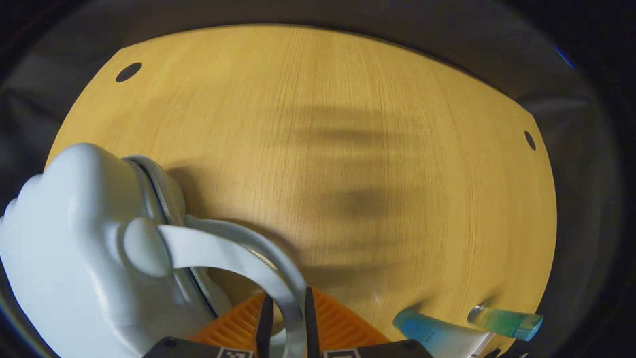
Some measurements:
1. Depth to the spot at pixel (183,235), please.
approx. 9.9cm
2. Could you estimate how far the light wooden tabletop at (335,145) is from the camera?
approx. 21.7cm
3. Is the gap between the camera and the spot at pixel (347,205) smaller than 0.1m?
no
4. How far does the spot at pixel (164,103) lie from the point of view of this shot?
approx. 20.7cm
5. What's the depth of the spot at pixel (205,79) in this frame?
approx. 22.2cm
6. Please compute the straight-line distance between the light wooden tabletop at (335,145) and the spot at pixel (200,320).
approx. 20.7cm
